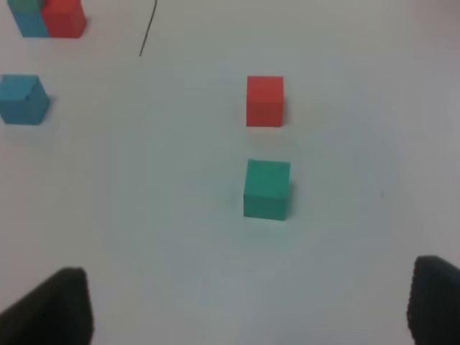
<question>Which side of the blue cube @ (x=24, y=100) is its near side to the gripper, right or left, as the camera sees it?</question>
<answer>right</answer>
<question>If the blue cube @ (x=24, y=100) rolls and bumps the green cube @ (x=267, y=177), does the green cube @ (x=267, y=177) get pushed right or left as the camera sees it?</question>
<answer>right</answer>
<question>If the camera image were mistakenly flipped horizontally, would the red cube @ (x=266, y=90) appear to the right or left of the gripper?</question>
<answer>left</answer>
